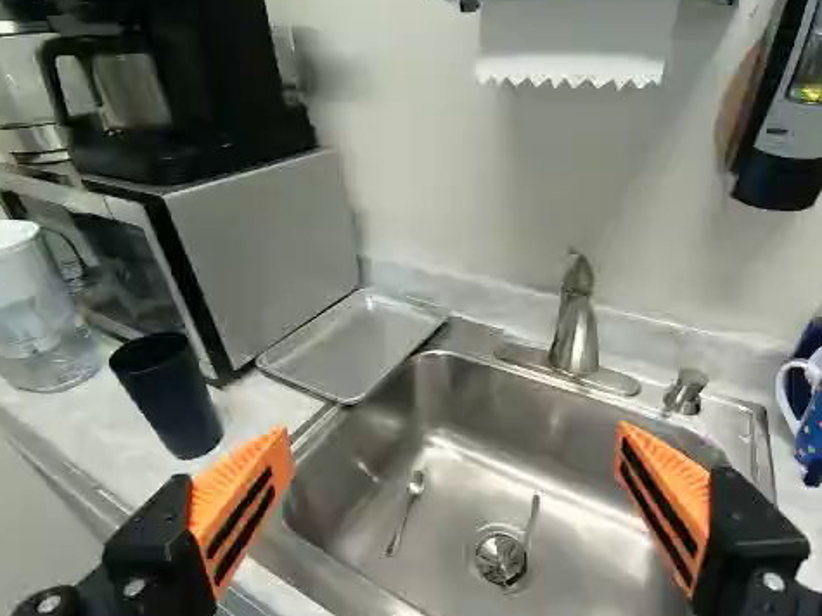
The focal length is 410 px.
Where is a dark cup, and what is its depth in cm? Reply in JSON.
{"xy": [163, 383], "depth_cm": 49.3}
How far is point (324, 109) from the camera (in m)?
0.801
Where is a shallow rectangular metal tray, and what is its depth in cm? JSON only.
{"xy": [348, 348], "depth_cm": 78.5}
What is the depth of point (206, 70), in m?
0.549
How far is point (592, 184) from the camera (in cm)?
65.5
